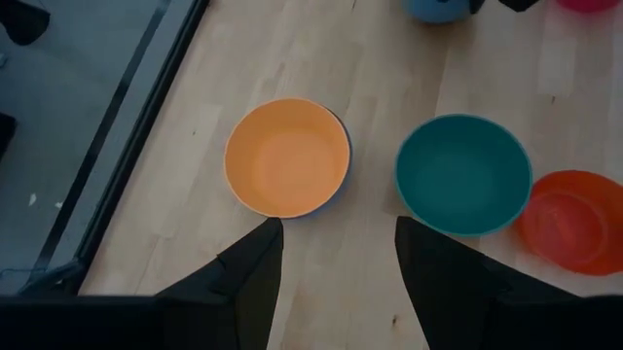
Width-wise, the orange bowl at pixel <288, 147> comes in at 167 millimeters.
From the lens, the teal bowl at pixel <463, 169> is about 413 millimeters away.
